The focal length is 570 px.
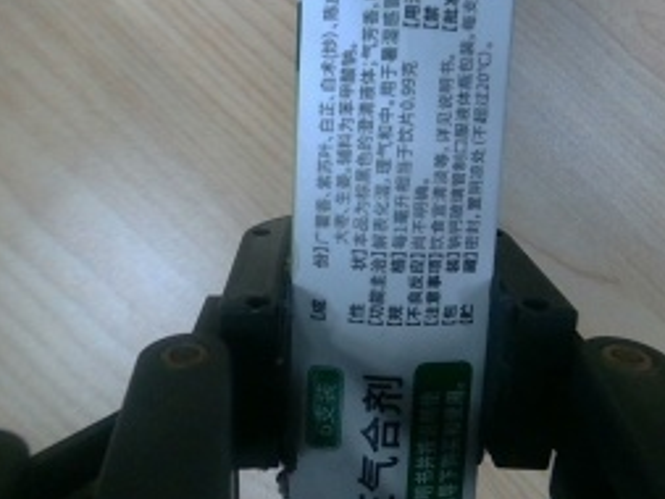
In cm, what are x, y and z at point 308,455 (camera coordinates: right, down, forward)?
(-0.4, 3.1, 8.7)

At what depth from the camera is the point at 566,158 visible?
180 mm

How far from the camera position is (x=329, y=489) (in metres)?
0.087

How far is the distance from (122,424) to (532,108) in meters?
0.155

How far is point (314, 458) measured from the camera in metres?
0.087

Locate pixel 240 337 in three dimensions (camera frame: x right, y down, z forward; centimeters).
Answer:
(-1.3, 1.2, 7.9)

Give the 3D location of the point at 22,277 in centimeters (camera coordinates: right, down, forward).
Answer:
(-9.9, 0.9, 17.8)

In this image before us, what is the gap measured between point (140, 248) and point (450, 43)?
5.05 inches

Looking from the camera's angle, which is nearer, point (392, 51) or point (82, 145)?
point (392, 51)

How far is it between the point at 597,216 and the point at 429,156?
4.85 inches

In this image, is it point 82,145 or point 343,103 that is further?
point 82,145

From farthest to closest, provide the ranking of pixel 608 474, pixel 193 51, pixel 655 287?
pixel 655 287
pixel 193 51
pixel 608 474

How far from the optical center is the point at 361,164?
82 millimetres

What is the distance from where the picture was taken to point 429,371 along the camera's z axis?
3.36 inches

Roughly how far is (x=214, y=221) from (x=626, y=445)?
0.138 m

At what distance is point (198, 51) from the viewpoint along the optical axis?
0.168 meters

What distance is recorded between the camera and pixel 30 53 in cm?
16.6

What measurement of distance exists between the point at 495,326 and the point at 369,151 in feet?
0.104

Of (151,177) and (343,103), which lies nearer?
(343,103)

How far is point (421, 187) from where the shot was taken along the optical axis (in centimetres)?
8.3

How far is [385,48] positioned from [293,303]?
3.9cm

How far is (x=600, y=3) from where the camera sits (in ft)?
0.562

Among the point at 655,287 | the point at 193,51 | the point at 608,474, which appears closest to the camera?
the point at 608,474
